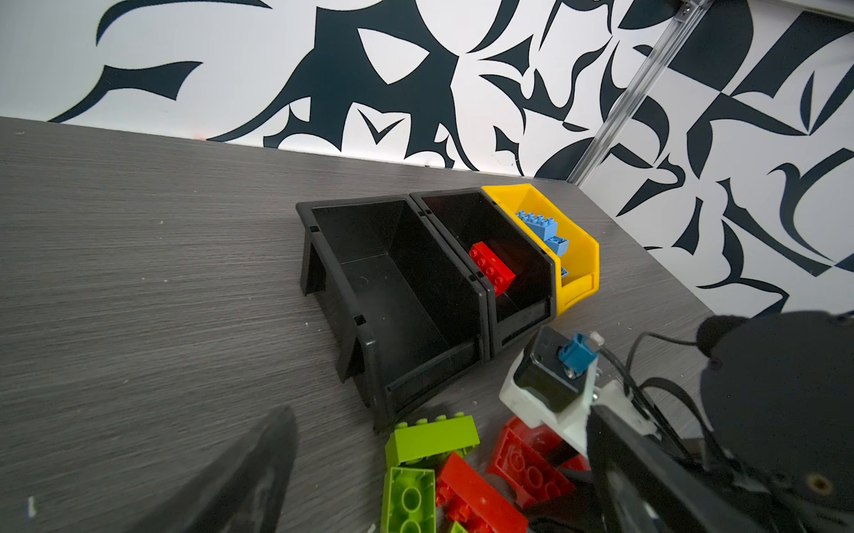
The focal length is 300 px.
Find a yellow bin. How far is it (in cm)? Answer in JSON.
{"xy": [517, 198], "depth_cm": 47.5}
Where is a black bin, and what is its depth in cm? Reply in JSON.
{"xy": [401, 298], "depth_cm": 33.1}
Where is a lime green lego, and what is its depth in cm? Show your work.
Position in the image: (419, 445)
Edge pixels: (385, 449), (477, 433)
Size in pixels = sqrt((477 - 385)**2 + (449 - 433)**2) = 93 px
Physical size ~ 6.8 cm
Distance from the camera = focal length * physical size / size in pixels = 300 * 6.8 / 93 = 21.9 cm
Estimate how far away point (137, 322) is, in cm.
22.8
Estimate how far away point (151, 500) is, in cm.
17.0
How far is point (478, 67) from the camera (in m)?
0.55
